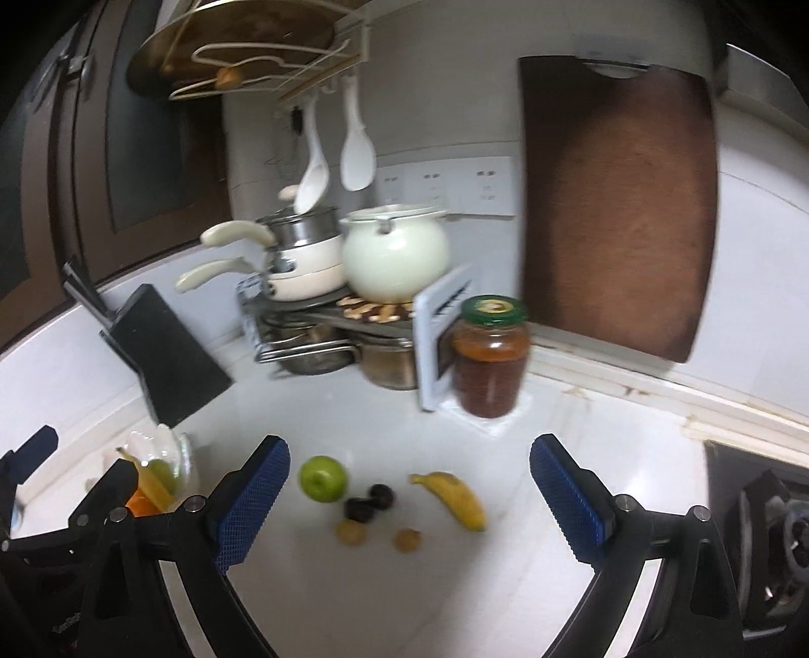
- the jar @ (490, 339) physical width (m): 0.087
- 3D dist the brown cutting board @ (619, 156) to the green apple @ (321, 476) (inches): 19.2
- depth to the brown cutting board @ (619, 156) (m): 0.253
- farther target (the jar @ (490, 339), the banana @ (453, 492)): jar
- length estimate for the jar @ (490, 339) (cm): 15.8
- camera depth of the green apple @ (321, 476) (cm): 28.3
